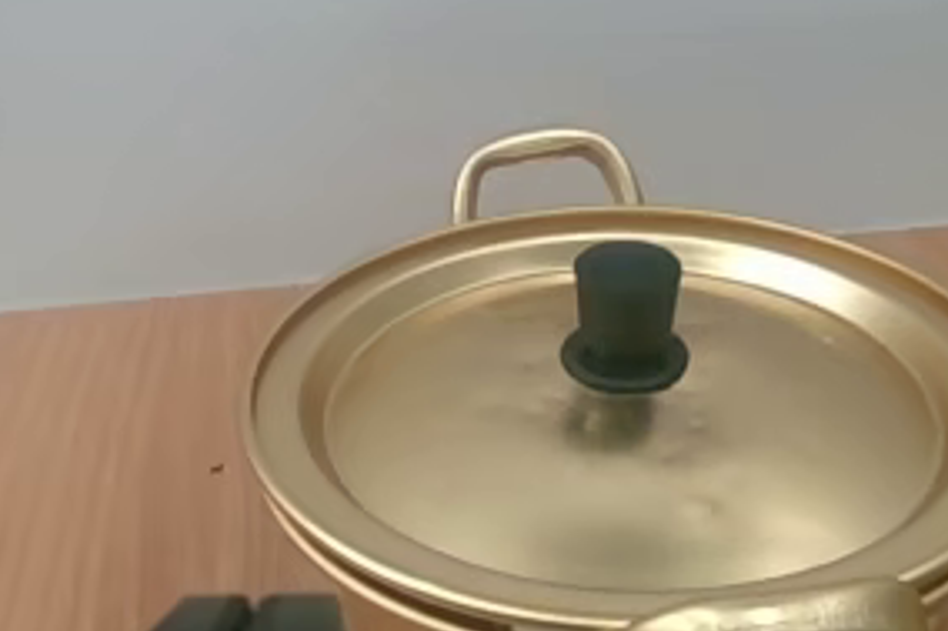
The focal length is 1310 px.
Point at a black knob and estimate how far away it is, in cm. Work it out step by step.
Pixel: (625, 345)
Edge pixels: (624, 242), (624, 392)
Span in the image = 392 - 242 = 150 px
True span ≈ 3.3 cm
Distance = focal length × true span / span in the image = 1310 × 3.3 / 150 = 28.8 cm
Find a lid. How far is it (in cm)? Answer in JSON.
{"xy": [615, 412], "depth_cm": 27.7}
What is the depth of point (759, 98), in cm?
47.6
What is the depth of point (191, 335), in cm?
47.6
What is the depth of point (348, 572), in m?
0.249
